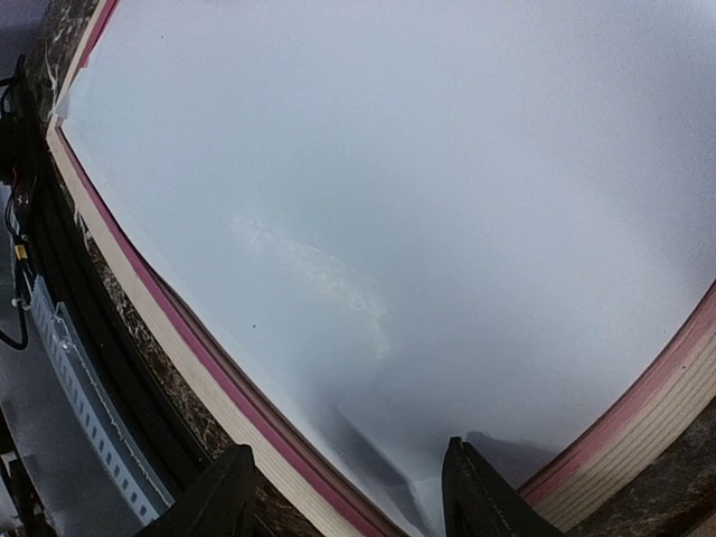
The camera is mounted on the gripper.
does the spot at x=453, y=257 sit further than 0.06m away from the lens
yes
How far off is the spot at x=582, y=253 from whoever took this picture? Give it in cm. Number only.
8.2
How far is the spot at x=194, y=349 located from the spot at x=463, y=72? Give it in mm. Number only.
125
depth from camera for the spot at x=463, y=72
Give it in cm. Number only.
9.3
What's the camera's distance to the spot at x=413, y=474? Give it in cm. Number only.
10.5
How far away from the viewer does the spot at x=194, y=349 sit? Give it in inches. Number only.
5.0
